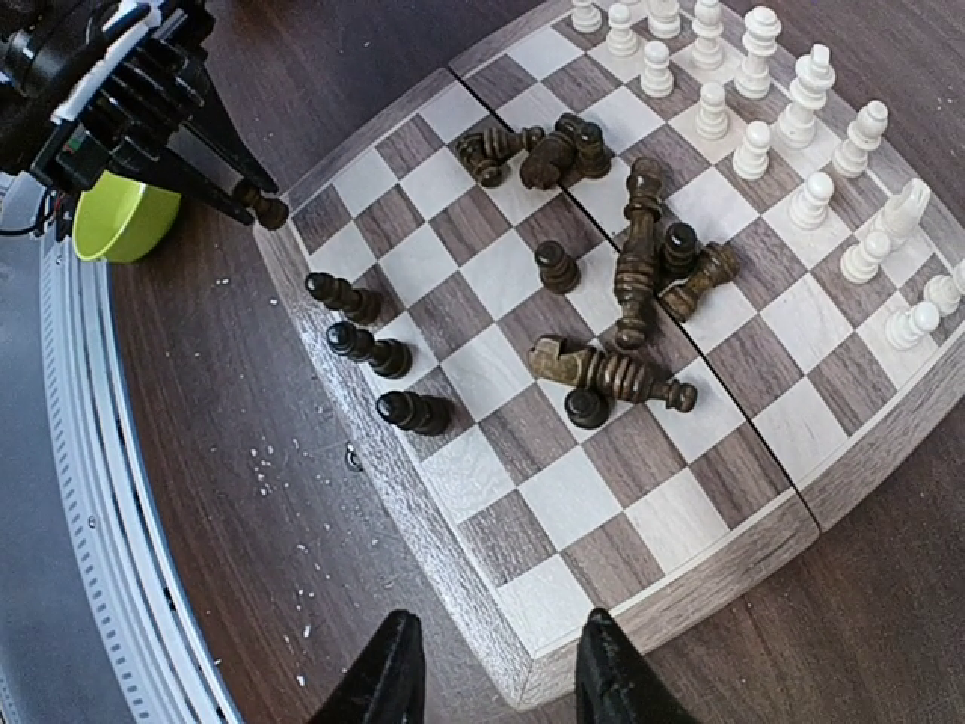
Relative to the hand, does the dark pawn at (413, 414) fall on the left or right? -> Compared with the jaws, the dark pawn at (413, 414) is off to the left.
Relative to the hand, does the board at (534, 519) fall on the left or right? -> Compared with the jaws, the board at (534, 519) is off to the right.
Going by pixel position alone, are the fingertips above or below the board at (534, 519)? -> In the picture, the fingertips are below the board at (534, 519).
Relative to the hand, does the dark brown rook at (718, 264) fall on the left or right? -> Compared with the jaws, the dark brown rook at (718, 264) is off to the right.
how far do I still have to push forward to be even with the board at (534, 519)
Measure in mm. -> The board at (534, 519) lies ahead of the gripper tips, along the gripper axis, by 89mm.
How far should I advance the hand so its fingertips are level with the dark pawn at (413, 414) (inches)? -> Counting only the direction the gripper points, the dark pawn at (413, 414) is ahead of the jaw tips by 3.8in.
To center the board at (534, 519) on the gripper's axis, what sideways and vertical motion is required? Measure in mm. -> The sideways and vertical offset from the gripper's axis to the board at (534, 519) is 15mm to the right and 48mm down.
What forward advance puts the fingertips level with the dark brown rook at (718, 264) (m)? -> Looking down the gripper's axis, the fingertips are behind the dark brown rook at (718, 264) by 0.112m.
